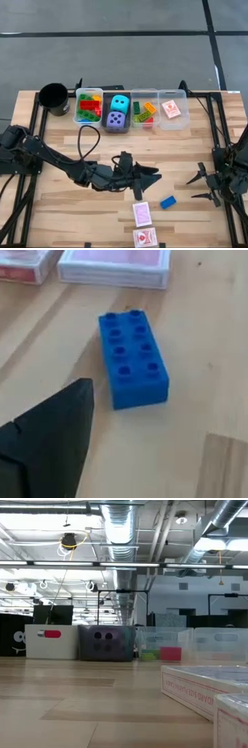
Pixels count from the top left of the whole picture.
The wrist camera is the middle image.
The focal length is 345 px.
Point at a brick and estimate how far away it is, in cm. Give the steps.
Position in the image: (133, 358)
Edges: (105, 363), (159, 353)
Apparent span = √((159 - 105)² + (363 - 353)²) = 55 px
Real span ≈ 3.2 cm
Depth = focal length · real span / apparent span = 345 · 3.2 / 55 = 20.1 cm
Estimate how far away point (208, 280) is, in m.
0.302
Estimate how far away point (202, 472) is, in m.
0.170
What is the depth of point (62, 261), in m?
0.282
